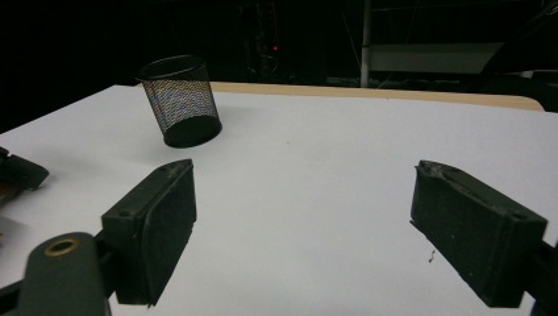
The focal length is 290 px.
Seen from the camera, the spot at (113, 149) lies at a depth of 39.9 cm.
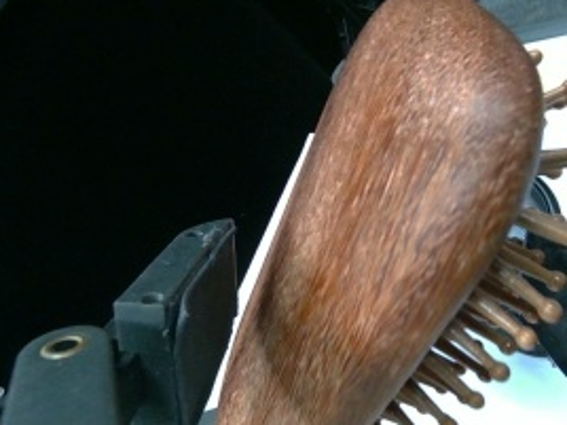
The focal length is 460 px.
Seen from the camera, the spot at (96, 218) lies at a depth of 121.3 cm.
